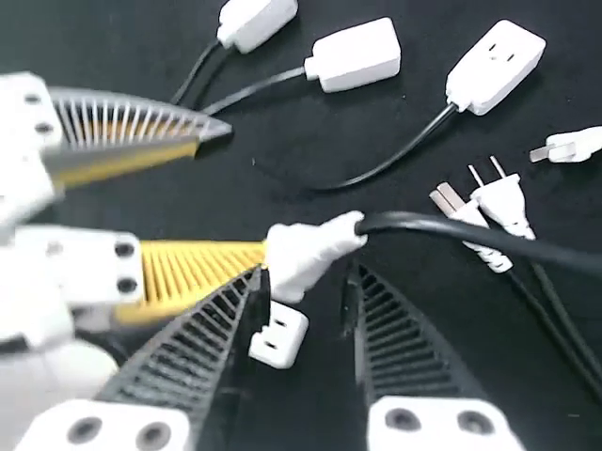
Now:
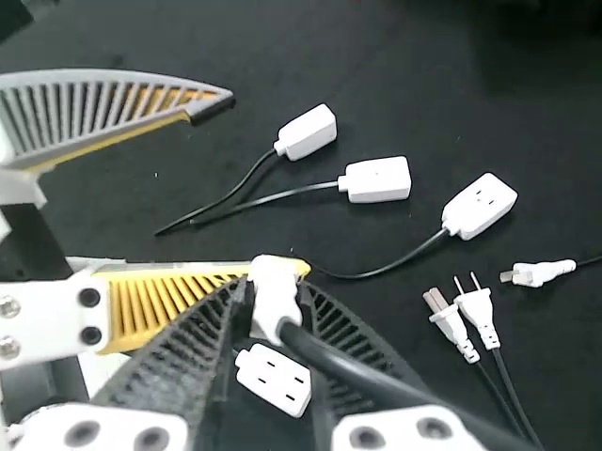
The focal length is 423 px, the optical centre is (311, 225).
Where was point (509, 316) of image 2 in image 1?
[546, 205]
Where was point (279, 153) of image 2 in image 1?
[226, 45]
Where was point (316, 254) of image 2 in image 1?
[287, 164]
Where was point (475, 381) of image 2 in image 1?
[508, 297]
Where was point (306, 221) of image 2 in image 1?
[270, 125]
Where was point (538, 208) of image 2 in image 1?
[573, 57]
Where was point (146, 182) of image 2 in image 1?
hidden
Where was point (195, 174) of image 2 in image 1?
[126, 89]
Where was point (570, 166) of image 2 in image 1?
out of view
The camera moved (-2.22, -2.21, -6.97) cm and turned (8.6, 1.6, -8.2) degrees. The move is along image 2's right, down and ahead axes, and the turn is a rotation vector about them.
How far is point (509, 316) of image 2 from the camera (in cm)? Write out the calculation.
Match in image 1: (546, 205)
Lens distortion: small
Corrected for the turn = (546, 205) rotated by (-8.6, -1.6, 8.2) degrees = (529, 301)
Disparity in x = 529 - 509 = 20 px
Pixels from centre = 529 - 311 = 218 px
Depth = (focal length * move right - pixels from centre * move ahead) / disparity = (423 * (-2.22) - 218 * (-6.97)) / 20 = (-939.06 - (-1519.46)) / 20 = 580.4 / 20 = 29.0 cm
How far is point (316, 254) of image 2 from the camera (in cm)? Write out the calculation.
Match in image 1: (287, 164)
Lens distortion: small
Corrected for the turn = (287, 164) rotated by (-8.6, -1.6, 8.2) degrees = (280, 224)
Disparity in x = 280 - 316 = -36 px
Pixels from centre = 280 - 311 = -31 px
Depth = (focal length * move right - pixels from centre * move ahead) / disparity = (423 * (-2.22) - (-31) * (-6.97)) / (-36) = (-939.06 - 216.07) / (-36) = -1155.13 / (-36) = 32.1 cm
